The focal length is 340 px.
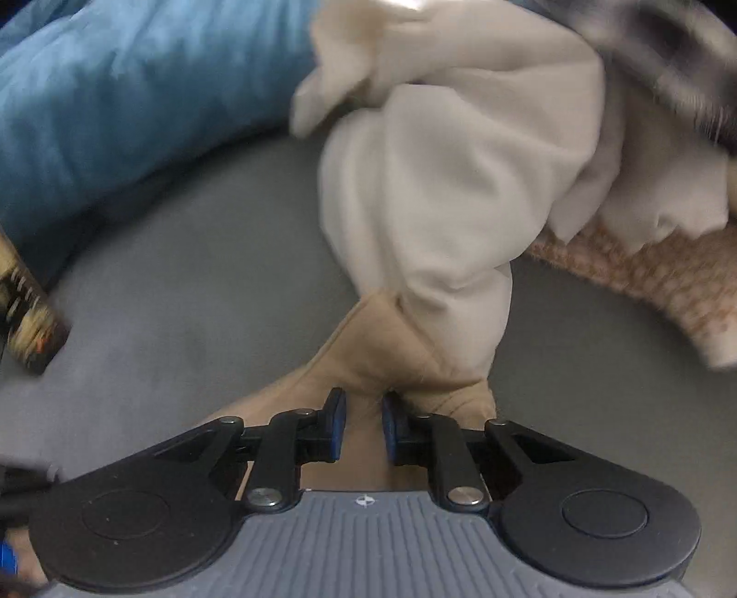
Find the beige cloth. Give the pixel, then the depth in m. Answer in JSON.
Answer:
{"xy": [383, 353], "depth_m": 0.118}

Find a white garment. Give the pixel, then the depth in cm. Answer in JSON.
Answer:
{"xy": [451, 185], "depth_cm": 13.8}

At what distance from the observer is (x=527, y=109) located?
12.1cm

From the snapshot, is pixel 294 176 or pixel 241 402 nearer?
pixel 241 402

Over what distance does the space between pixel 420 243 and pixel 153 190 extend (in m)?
0.303

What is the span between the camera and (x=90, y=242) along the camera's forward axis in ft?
0.928

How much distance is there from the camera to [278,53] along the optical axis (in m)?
0.226

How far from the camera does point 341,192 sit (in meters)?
0.191

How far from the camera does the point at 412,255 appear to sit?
0.138 meters

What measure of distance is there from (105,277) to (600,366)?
1.214 ft

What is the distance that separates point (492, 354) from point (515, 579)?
10.3 centimetres

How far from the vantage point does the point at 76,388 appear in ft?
0.596

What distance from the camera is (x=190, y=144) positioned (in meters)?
0.255

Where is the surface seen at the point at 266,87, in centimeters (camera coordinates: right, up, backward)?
(-8.8, 20.1, -24.2)

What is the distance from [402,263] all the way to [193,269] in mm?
159

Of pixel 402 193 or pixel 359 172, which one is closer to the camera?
pixel 402 193

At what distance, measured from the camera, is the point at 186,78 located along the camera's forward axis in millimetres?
206

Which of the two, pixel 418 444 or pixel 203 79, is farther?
pixel 203 79

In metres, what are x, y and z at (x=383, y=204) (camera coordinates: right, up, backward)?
(0.008, 0.055, -0.162)
